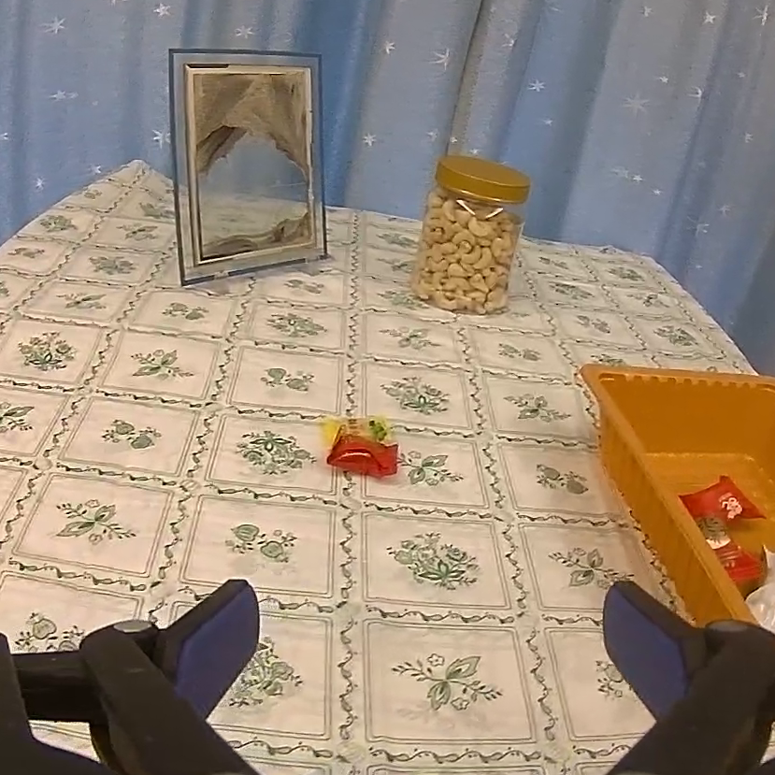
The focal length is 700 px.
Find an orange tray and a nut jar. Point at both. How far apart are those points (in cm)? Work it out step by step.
Orange tray: at (676, 432), depth ≈ 54.2 cm
Nut jar: at (468, 242), depth ≈ 65.2 cm
Offset across the image ≈ 24.2 cm
Depth offset = 65.2 - 54.2 = 11.0 cm
Straight-line distance = sqrt(offset across the image^2 + depth offset^2) = sqrt(24.2^2 + 11.0^2) = 26.6 cm
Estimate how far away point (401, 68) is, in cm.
80.2
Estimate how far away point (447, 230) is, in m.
0.655
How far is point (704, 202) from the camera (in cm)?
102.4
